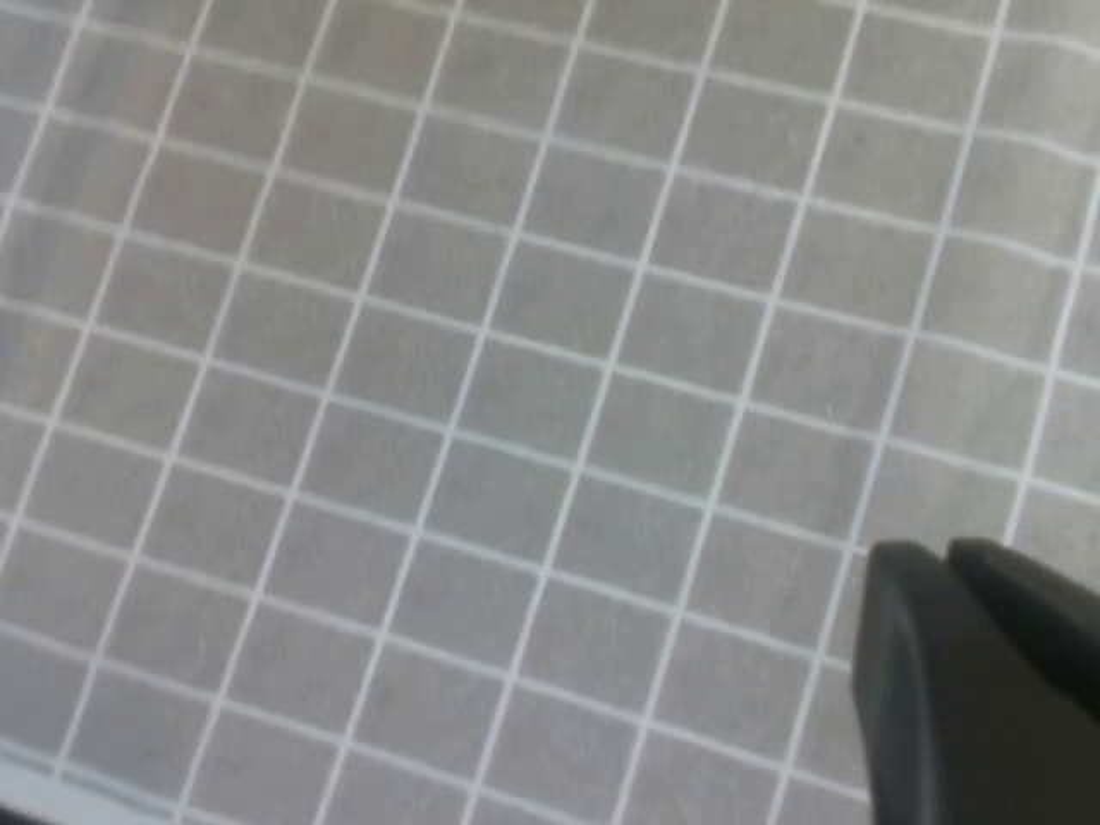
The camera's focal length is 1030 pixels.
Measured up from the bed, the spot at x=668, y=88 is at 0.0 inches.
